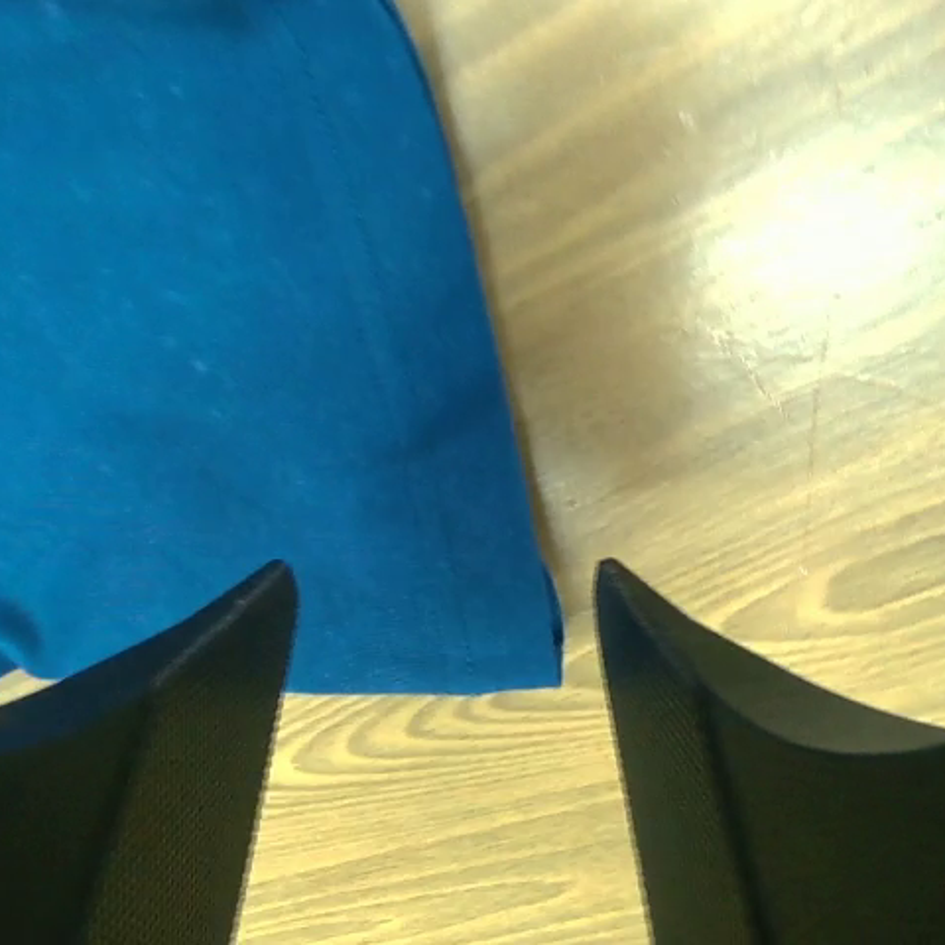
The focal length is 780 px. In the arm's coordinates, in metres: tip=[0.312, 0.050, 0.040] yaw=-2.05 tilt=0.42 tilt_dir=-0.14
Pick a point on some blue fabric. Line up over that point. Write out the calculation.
Blue fabric: pixel (166, 339)
Going straight down, the gripper lands at: (461, 513)
Error right in the image ≈ -0.061 m
Error up in the image ≈ 0.038 m
Image right, in the arm's axes = (cos(yaw), sin(yaw)) = (cos(-2.05), sin(-2.05)) = (-0.461, -0.887)
Image up, in the arm's axes = (-sin(yaw), cos(yaw)) = (0.887, -0.461)
Move = error right × image right + error up × image up = -0.061 × (-0.461, -0.887) + 0.038 × (0.887, -0.461) = (0.062, 0.037) m
Target = tip + move = (0.312, 0.050) + (0.062, 0.037) = (0.374, 0.087) m
Distance to move = √(0.062² + 0.037²) = 0.072 m
Lined up to begin with (within 0.02 m)? 0.072 ≥ 0.02, so no
